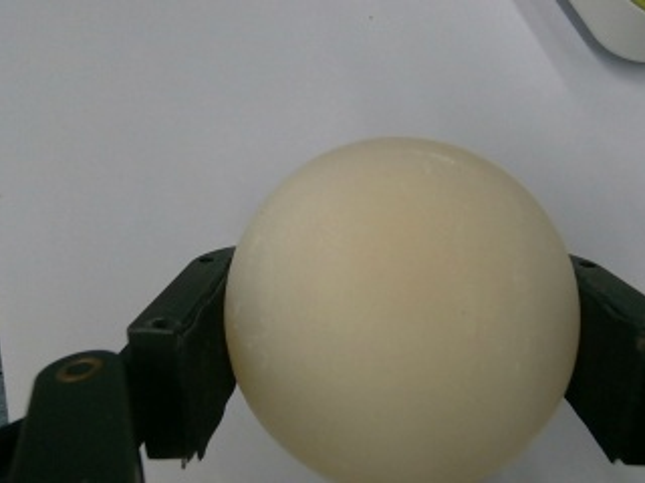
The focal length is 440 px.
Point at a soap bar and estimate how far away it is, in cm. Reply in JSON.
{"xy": [402, 296], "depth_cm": 7.0}
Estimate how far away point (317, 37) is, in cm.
17.6
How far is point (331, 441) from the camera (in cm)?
7.1
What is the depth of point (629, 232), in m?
0.148
